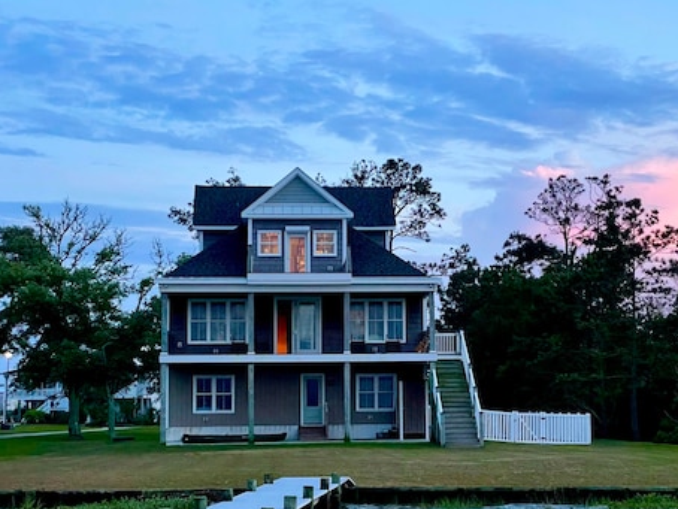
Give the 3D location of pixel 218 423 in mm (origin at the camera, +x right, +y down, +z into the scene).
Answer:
(-4366, 6136, 42997)

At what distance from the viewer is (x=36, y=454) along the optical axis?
37.7 metres

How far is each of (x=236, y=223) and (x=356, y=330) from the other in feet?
22.4

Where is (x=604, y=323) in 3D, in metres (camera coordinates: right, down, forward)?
(11.51, 2.98, 50.69)

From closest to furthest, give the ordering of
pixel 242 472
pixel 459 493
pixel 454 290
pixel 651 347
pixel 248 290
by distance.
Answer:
pixel 459 493
pixel 242 472
pixel 248 290
pixel 651 347
pixel 454 290

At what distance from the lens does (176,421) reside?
4282 cm

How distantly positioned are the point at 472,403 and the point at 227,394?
9.27 m

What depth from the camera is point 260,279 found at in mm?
40913

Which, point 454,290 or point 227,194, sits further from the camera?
point 454,290

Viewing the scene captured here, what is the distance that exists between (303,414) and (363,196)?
9592 mm

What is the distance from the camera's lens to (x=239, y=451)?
35.4 metres

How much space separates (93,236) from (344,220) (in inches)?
1219

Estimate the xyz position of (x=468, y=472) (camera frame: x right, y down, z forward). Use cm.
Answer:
(303, 512, 2748)

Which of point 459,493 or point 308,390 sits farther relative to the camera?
point 308,390

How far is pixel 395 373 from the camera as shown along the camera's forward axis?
43257mm

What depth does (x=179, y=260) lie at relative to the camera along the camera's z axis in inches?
2454

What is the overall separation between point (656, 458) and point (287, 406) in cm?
1563

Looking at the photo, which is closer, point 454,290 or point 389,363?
point 389,363

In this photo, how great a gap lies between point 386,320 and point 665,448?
10919mm

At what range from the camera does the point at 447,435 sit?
37.8 m

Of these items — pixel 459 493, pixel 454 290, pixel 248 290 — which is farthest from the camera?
pixel 454 290

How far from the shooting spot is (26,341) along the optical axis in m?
65.4

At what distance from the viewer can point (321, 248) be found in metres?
41.7
